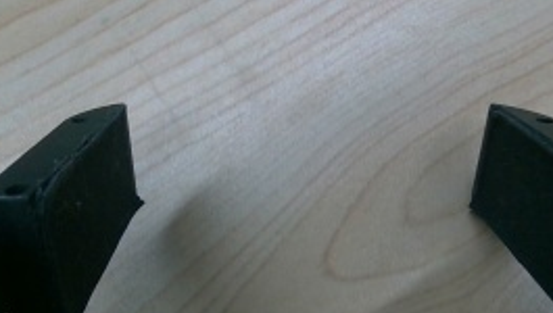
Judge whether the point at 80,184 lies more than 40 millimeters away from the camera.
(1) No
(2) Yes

2

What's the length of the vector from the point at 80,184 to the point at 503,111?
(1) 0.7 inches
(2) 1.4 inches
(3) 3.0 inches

3

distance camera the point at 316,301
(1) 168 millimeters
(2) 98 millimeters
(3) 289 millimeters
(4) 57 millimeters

2

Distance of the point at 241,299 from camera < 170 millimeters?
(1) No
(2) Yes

2

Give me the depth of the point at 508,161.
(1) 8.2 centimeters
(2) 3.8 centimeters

1

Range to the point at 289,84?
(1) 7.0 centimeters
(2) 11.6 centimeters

2

